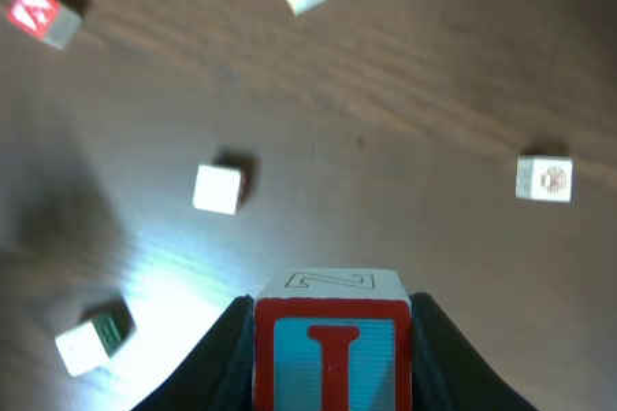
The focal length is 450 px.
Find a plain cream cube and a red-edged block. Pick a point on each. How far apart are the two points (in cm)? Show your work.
Plain cream cube: at (220, 178), depth ≈ 32.3 cm
Red-edged block: at (333, 313), depth ≈ 8.0 cm
Difference across the image ≈ 7.9 cm
Depth difference = 32.3 - 8.0 = 24.3 cm
Distance = sqrt(difference across the image^2 + depth difference^2) = sqrt(7.9^2 + 24.3^2) = 25.6 cm
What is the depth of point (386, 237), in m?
0.356
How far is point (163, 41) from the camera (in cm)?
35.2
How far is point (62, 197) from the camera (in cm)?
35.2
